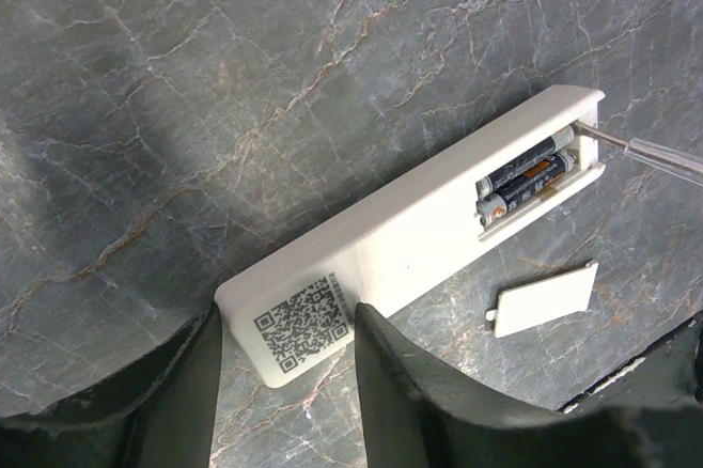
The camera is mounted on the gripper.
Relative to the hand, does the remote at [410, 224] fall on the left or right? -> right
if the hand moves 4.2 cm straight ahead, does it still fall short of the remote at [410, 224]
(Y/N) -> N.
